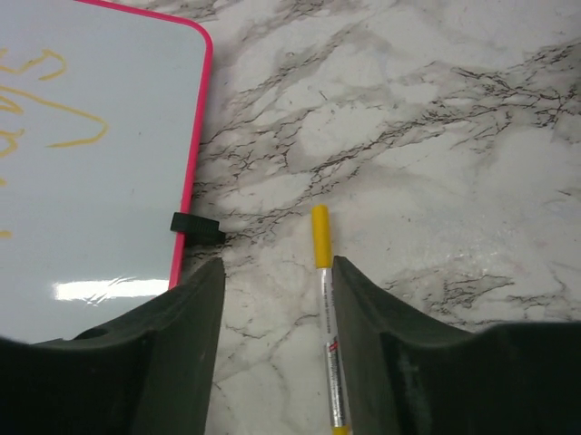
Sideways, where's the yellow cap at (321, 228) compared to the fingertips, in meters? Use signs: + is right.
+0.026

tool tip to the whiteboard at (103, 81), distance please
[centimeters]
21.4

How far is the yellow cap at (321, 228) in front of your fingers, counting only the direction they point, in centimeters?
6.8

